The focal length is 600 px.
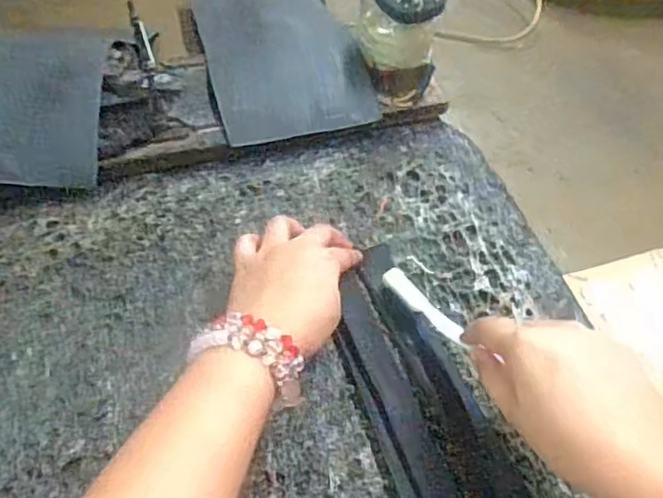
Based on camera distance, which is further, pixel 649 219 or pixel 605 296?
pixel 649 219

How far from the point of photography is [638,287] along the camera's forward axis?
47.4cm

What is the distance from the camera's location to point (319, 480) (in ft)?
1.209

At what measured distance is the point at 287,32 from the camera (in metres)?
0.589

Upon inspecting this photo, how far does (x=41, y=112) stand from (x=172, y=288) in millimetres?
199

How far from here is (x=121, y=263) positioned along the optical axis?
0.469 meters

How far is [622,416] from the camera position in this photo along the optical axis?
0.278 metres

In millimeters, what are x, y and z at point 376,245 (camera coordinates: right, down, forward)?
(36, -3, 485)

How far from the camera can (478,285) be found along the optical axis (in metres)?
0.457

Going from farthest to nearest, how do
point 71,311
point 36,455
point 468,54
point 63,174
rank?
point 468,54 → point 63,174 → point 71,311 → point 36,455

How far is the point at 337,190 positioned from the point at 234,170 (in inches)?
3.79

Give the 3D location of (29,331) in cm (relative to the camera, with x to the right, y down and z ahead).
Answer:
(-21.8, 6.0, 43.0)

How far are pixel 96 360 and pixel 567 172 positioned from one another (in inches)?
17.48

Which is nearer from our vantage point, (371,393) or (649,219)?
(371,393)

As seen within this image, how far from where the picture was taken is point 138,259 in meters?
0.472

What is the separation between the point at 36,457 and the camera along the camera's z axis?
1.224ft

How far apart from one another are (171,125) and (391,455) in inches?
13.37

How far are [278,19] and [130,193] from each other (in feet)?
0.775

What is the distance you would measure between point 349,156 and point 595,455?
34.8cm

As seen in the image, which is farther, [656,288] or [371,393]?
[656,288]

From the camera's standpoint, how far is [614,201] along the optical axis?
0.547 meters

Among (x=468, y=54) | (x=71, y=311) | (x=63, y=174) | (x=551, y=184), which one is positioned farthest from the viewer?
(x=468, y=54)

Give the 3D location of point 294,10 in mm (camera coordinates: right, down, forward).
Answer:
(-38, -241, 615)
